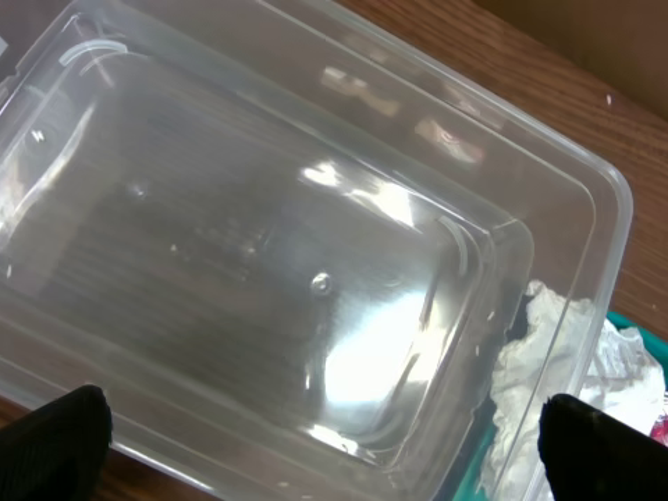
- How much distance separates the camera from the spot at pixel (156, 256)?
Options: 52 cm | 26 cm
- 26 cm
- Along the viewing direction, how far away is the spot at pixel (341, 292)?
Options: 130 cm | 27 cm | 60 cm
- 27 cm
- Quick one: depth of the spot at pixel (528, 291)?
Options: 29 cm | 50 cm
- 29 cm
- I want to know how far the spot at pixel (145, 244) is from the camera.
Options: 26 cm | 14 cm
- 26 cm
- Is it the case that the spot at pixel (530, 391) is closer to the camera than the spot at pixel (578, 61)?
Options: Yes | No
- Yes
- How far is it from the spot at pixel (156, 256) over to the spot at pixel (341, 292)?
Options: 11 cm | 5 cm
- 11 cm
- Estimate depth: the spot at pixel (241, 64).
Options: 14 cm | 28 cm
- 28 cm
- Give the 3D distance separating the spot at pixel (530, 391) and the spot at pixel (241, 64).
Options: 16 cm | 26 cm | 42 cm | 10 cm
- 26 cm
